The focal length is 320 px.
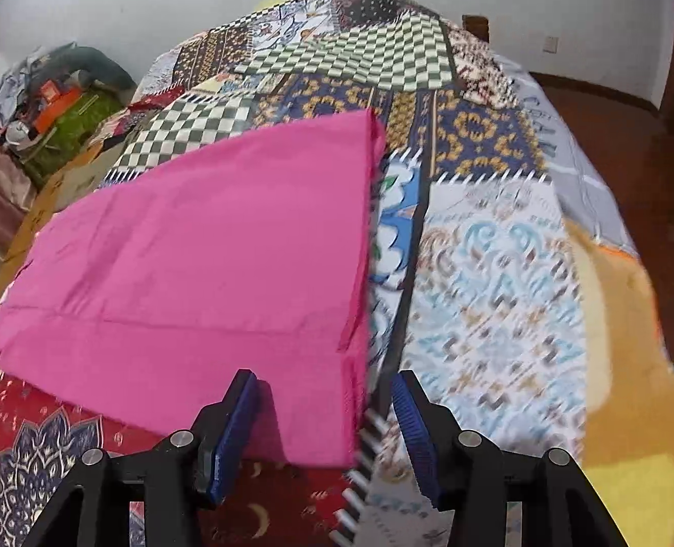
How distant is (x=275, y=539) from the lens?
8.7cm

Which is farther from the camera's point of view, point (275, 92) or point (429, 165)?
point (275, 92)

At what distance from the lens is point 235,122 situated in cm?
29.0

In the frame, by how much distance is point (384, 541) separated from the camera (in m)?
0.10

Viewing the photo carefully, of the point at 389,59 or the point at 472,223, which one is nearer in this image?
the point at 472,223

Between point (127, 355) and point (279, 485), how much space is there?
0.317ft

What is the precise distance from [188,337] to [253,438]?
5.9cm

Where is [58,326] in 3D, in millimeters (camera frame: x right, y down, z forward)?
(-174, 28, 139)

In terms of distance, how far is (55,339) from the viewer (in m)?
0.13

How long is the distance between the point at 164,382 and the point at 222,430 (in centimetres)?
6.2

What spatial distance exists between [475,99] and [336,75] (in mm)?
156

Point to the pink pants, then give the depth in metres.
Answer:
[210, 264], 0.168 metres

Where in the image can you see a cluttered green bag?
[64, 121]

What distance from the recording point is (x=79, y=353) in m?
0.13

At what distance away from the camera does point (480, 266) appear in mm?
171

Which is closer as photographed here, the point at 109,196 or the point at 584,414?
the point at 584,414

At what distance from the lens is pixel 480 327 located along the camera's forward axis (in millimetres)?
153

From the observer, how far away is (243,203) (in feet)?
0.66

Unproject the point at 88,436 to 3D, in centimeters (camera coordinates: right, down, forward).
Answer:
(-11.2, 7.1, 9.5)
